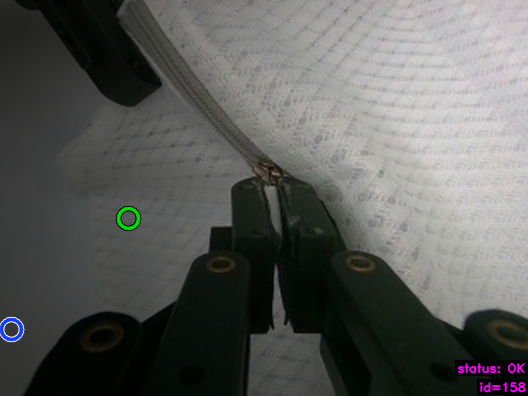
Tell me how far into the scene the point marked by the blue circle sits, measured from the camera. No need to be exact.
about 14 cm

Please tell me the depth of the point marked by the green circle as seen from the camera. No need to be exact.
about 15 cm

